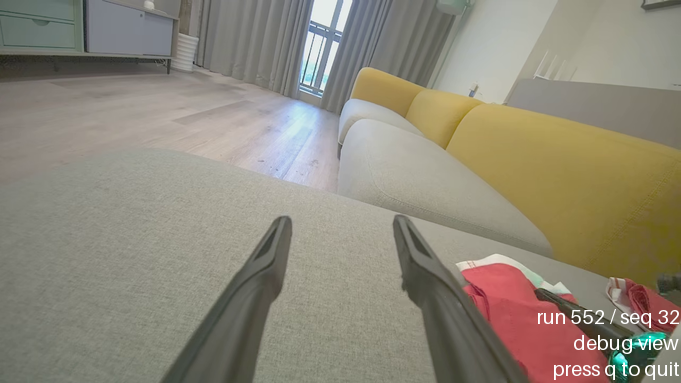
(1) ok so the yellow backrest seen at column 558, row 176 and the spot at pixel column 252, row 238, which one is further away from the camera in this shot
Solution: The yellow backrest seen at column 558, row 176.
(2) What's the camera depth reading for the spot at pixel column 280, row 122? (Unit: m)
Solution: Roughly 2.16 m.
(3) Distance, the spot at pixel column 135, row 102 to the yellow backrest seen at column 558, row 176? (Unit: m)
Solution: Roughly 2.10 m.
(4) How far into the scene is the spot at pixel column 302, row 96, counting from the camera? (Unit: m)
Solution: Roughly 3.51 m.
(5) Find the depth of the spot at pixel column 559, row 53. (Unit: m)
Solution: Roughly 1.53 m.
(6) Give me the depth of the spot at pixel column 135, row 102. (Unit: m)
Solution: Roughly 1.51 m.
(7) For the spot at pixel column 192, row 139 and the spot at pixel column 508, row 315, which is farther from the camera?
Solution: The spot at pixel column 192, row 139.
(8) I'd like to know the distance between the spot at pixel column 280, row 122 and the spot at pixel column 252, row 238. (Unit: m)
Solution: Roughly 2.07 m.
